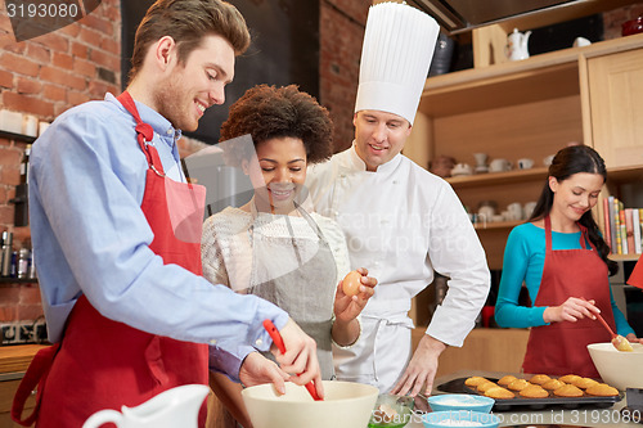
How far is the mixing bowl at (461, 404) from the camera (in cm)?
92.5
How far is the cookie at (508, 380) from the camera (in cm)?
119.7
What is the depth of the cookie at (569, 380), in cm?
119.2
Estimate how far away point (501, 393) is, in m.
1.084
